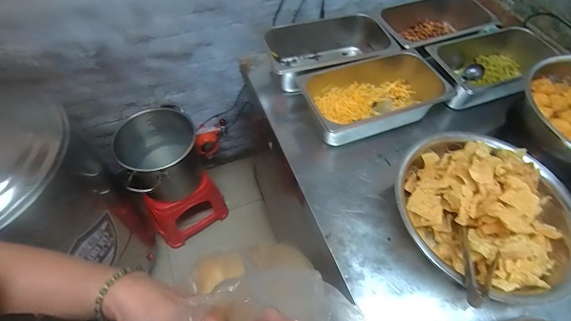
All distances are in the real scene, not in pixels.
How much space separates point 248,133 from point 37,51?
0.780 metres

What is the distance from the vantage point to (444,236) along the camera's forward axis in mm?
573

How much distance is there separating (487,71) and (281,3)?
0.642 meters

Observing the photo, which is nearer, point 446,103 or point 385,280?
point 385,280

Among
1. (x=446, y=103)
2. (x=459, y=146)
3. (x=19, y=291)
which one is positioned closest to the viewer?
(x=19, y=291)

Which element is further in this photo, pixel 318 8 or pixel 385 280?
pixel 318 8

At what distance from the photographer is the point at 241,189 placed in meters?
1.615

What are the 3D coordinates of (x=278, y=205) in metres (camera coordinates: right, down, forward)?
(-0.029, 0.191, 1.332)

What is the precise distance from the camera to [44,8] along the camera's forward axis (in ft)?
2.644

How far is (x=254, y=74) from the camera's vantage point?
84.5 centimetres

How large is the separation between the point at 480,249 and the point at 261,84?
639 mm

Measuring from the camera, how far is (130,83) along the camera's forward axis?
3.410 feet

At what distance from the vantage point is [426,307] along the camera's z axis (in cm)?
53.1

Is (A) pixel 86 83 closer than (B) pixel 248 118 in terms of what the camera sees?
Yes

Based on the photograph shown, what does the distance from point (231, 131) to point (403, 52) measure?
82.1cm

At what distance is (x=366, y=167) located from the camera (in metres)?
0.678

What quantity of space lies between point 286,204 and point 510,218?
909 millimetres

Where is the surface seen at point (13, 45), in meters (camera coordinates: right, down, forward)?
(-0.739, -0.313, 0.853)

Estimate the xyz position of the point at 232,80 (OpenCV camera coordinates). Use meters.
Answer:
(-0.200, -0.298, 1.171)

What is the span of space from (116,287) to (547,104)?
2.602 feet

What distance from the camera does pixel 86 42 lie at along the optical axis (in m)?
0.899

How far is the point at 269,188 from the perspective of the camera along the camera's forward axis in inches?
51.86

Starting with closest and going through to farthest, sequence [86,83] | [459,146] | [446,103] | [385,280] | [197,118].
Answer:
[385,280] → [459,146] → [446,103] → [86,83] → [197,118]
